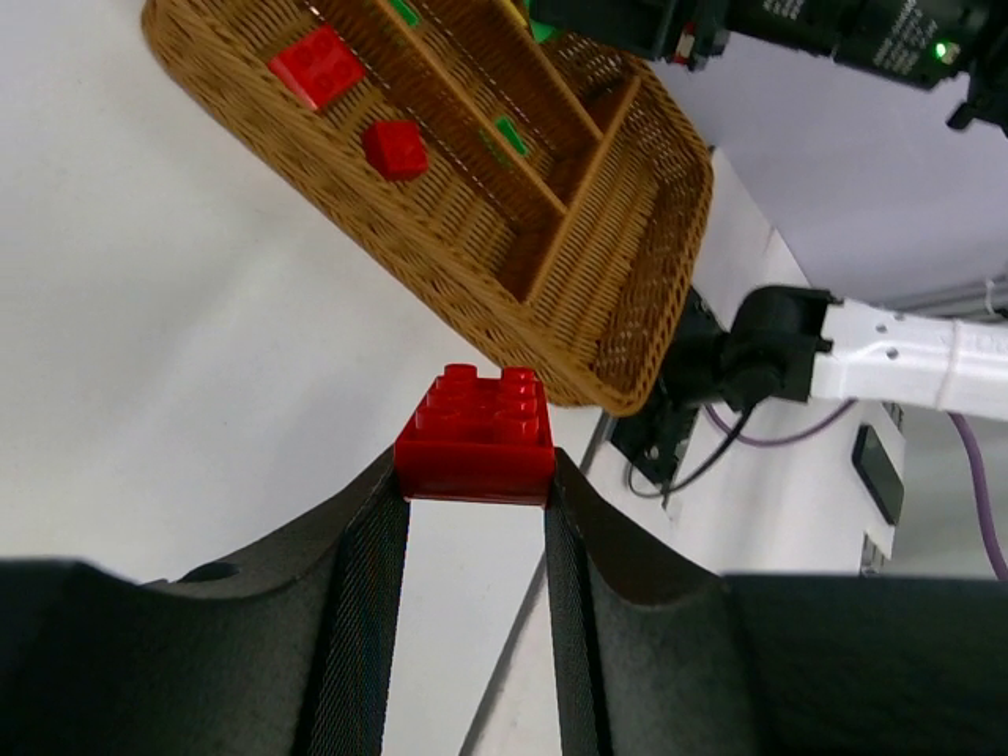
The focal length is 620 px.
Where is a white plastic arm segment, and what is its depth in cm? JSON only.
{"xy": [933, 363], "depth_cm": 40.4}
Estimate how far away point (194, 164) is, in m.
0.33
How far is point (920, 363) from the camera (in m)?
0.41
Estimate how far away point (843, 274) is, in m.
0.76
